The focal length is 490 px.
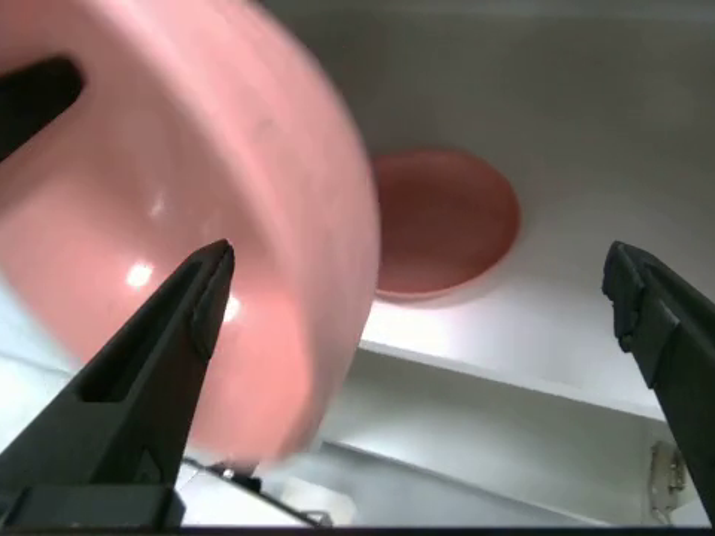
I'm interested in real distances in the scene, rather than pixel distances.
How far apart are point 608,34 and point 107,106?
496mm

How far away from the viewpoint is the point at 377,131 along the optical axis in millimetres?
478

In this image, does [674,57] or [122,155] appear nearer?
[122,155]

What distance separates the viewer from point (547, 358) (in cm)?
31.3

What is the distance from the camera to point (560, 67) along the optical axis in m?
0.469

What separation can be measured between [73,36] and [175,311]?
0.377 feet

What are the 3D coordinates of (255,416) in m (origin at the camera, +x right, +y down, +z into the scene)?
(-0.036, 0.053, 0.174)

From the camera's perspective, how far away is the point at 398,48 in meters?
0.544

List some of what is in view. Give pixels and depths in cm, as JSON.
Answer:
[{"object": "white cabinet shelf", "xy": [511, 350], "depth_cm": 32.1}]

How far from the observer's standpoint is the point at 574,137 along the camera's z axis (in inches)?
16.32

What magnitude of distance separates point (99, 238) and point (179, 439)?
0.433 ft

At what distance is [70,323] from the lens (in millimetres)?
197

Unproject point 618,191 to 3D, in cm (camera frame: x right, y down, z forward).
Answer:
(20.7, -6.1, 37.1)

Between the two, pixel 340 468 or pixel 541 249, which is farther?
pixel 340 468

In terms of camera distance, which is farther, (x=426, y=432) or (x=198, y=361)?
(x=426, y=432)

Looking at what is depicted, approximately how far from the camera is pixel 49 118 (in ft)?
0.549

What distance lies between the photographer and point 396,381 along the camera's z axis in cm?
61.4

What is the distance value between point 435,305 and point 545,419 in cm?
29.3
